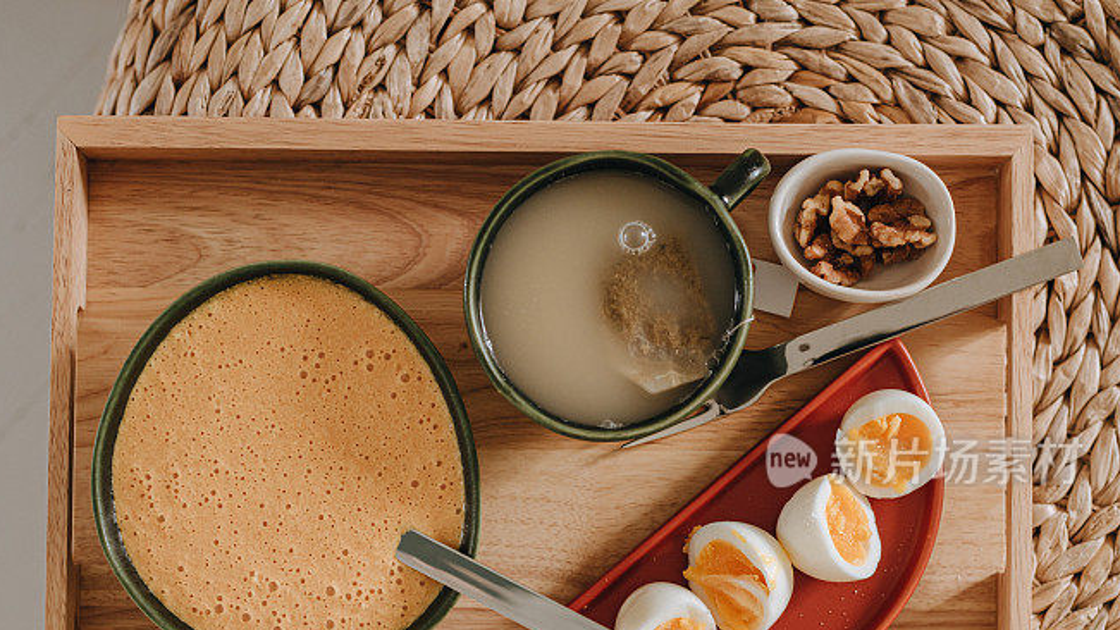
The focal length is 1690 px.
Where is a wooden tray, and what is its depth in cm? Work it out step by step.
Location: (532, 475)
Opposite edges: (57, 379), (1027, 551)
Size in pixels = sqrt((1027 - 57)^2 + (551 - 379)^2) = 985 px
True size: about 43.8 cm
Distance from the camera = focal length * true size / size in pixels = 1690 * 43.8 / 985 = 75.1 cm
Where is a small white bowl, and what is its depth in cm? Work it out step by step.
Location: (881, 274)
Opposite edges: (771, 198), (953, 245)
Size in pixels = sqrt((953 - 771)^2 + (245 - 198)^2) = 188 px
True size: about 8.2 cm
Distance from the camera = focal length * true size / size in pixels = 1690 * 8.2 / 188 = 73.7 cm
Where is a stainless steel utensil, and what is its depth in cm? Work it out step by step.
Location: (876, 329)
Opposite edges: (621, 446), (1076, 247)
Size in pixels = sqrt((1076 - 621)^2 + (446 - 247)^2) = 497 px
True size: about 21.1 cm
Distance from the camera = focal length * true size / size in pixels = 1690 * 21.1 / 497 = 71.7 cm
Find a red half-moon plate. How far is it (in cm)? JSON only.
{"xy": [814, 603], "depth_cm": 74.9}
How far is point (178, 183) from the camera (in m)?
0.76
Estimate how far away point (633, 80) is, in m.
0.80
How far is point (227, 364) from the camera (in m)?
0.71
